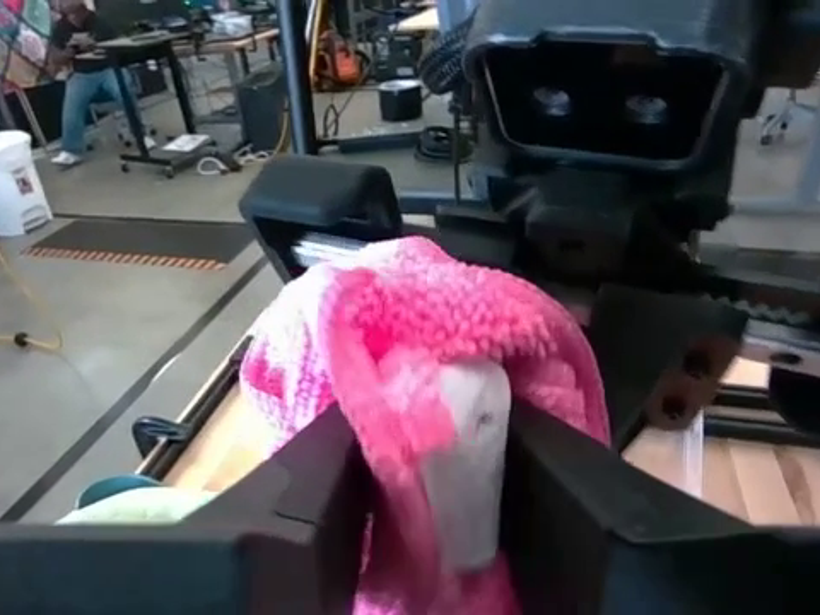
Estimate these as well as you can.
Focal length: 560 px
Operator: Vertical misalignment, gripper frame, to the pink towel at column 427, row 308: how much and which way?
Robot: 1.0 inches up
